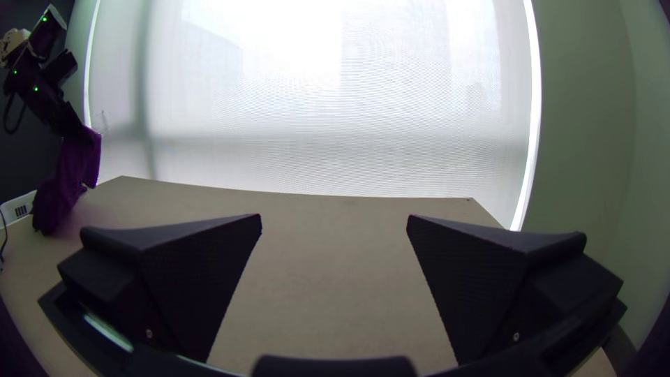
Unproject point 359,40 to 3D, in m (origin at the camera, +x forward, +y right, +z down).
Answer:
(0.565, 0.062, -0.311)

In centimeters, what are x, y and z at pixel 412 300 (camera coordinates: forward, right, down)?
(23.1, 8.8, 16.1)

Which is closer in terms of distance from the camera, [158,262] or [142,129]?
[158,262]

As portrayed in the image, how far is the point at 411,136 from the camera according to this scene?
2.006 feet

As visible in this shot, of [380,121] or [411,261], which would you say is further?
[380,121]

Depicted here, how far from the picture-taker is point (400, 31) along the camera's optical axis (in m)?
0.548

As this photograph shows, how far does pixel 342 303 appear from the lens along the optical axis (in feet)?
0.769

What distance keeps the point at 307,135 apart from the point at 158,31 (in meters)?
0.698

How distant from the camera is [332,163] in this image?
0.648 m

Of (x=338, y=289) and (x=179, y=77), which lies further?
(x=179, y=77)

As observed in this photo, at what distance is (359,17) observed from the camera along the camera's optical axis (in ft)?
1.804

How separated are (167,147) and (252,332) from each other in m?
0.756

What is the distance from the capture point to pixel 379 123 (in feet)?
2.009

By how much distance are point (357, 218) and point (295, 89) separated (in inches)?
14.67

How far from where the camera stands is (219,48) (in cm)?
60.1

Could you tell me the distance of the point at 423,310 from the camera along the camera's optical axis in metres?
0.213

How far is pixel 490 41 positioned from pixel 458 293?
0.722 meters
